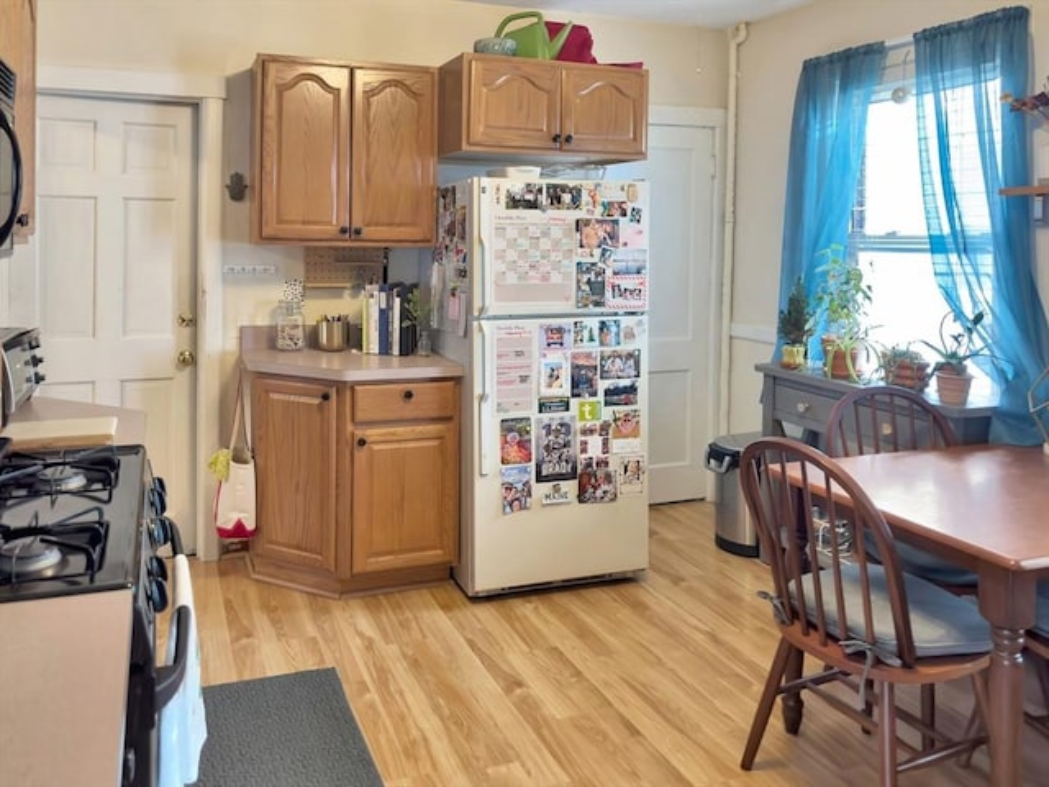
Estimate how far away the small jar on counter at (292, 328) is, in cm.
399.8
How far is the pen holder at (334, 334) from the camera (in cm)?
403.5
